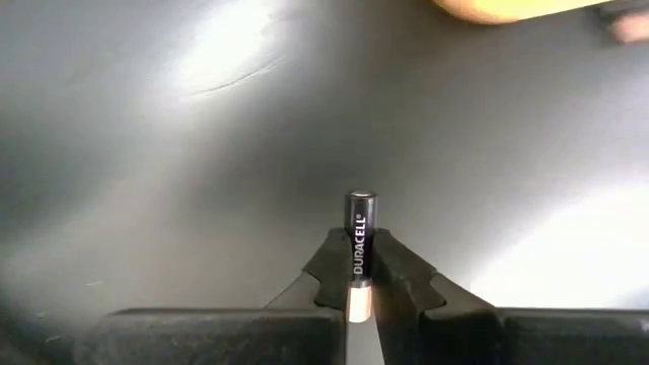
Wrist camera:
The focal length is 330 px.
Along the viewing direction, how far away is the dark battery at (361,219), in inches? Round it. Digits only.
4

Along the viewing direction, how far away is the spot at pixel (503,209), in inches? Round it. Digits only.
8

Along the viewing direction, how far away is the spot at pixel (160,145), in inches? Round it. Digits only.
6

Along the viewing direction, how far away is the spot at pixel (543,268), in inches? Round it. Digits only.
9

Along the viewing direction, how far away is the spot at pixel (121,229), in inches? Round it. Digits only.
6

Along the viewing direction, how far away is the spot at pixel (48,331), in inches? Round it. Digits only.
6

